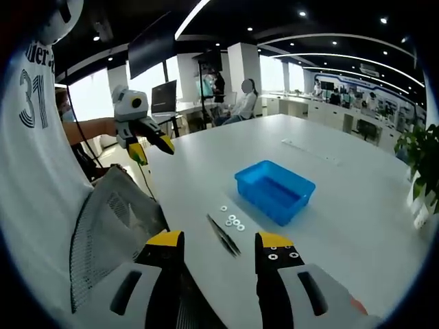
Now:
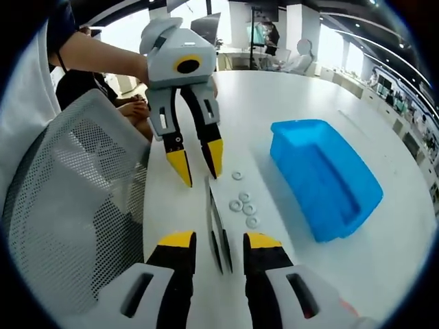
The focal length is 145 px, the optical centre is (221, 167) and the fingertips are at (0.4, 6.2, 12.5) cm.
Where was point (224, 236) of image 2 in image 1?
[228, 238]
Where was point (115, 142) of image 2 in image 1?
[136, 205]
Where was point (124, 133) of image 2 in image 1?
[140, 198]
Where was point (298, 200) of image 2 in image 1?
[262, 210]
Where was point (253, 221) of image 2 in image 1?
[241, 227]
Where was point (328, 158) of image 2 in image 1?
[276, 182]
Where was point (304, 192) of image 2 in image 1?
[263, 205]
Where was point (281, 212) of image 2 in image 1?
[255, 220]
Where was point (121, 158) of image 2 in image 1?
[143, 216]
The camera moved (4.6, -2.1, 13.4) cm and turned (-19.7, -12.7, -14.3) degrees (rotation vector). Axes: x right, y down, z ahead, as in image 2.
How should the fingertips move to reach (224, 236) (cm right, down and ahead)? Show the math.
In image 1: (228, 238)
Lens distortion: too large to triangulate
Depth ≈ 13.9 cm
Right of the camera ≈ 0.3 cm
Down from the camera ≈ 7.1 cm
Offset = (right, down, depth) − fingertips = (0.3, 7.1, 13.9) − (0.4, 6.2, 12.5) = (-0.1, 0.9, 1.4) cm
Between the fingers? maybe
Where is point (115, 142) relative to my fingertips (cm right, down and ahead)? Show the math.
In image 1: (136, 205)
Lens distortion: too large to triangulate
Depth ≈ 18.3 cm
Right of the camera ≈ -16.7 cm
Down from the camera ≈ -4.0 cm
Offset = (right, down, depth) − fingertips = (-16.7, -4.0, 18.3) − (0.4, 6.2, 12.5) = (-17.1, -10.2, 5.8) cm
Between the fingers? no
